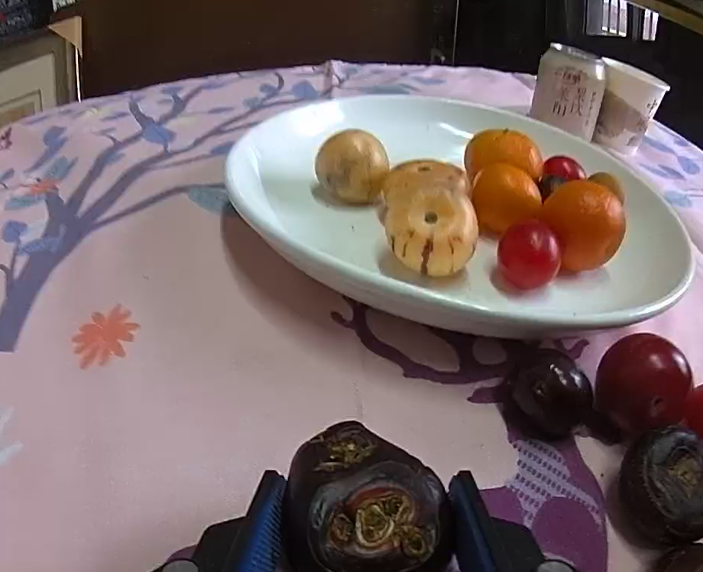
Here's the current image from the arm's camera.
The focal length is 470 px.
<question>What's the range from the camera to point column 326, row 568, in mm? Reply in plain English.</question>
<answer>Measured from the camera, point column 326, row 568 is 90 millimeters away.</answer>
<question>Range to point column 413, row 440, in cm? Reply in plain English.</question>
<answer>In camera coordinates, point column 413, row 440 has a depth of 14.8 centimeters.</answer>
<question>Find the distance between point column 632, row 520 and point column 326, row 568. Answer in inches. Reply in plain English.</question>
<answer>distance from point column 632, row 520 to point column 326, row 568 is roughly 4.1 inches</answer>
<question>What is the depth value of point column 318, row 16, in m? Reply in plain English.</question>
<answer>Point column 318, row 16 appears at a camera distance of 0.967 meters.</answer>
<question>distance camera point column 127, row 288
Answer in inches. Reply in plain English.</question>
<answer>Relative to the camera, point column 127, row 288 sits at a depth of 8.0 inches.</answer>
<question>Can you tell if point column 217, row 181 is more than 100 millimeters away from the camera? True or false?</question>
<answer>True</answer>
